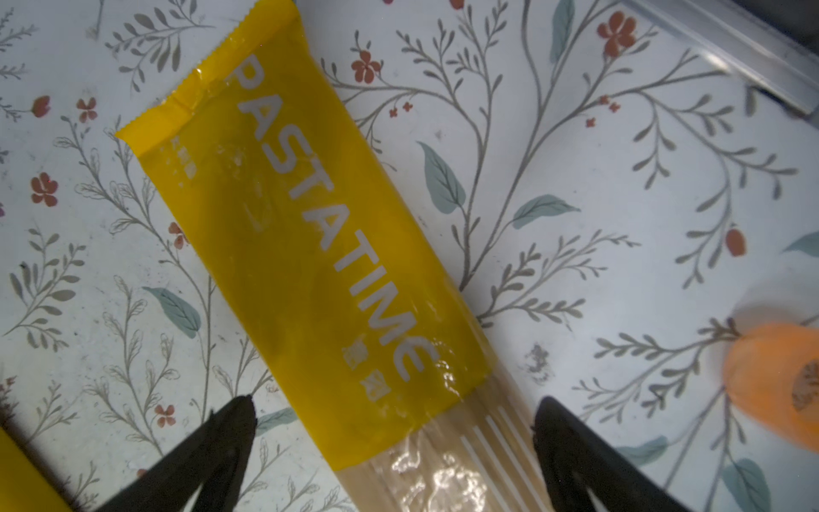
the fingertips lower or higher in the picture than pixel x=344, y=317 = lower
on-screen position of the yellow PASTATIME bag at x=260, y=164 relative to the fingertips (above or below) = above
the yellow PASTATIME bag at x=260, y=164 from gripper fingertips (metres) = 0.095
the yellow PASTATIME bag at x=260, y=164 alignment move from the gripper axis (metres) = left: 0.048, up: 0.066
